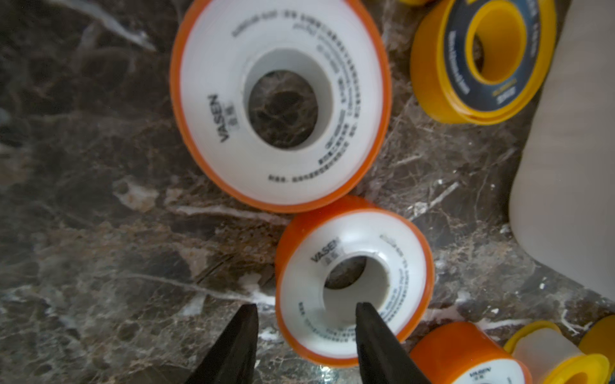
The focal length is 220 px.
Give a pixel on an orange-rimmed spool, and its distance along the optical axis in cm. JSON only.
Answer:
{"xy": [409, 263], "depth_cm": 9.7}

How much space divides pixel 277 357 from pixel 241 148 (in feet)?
0.375

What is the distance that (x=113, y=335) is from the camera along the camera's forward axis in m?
0.103

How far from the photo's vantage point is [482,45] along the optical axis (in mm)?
103

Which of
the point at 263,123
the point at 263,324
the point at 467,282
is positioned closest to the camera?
the point at 263,123

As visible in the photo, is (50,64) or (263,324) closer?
(50,64)

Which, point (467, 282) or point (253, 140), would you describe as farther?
point (467, 282)

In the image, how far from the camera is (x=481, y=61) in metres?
0.106

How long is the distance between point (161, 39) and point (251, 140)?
5.3 centimetres

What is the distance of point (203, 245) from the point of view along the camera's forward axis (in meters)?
0.102

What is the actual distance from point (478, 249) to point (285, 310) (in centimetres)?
12.4

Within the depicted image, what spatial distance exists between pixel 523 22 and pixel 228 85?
121 millimetres

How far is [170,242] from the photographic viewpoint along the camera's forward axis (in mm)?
99

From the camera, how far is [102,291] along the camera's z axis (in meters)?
0.098

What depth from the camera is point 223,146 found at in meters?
0.072

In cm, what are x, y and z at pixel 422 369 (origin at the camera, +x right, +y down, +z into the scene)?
(7.1, 10.1, 13.1)

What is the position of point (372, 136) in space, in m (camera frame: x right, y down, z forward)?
(0.025, -0.019, 0.080)

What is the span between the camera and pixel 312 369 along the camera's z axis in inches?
5.11
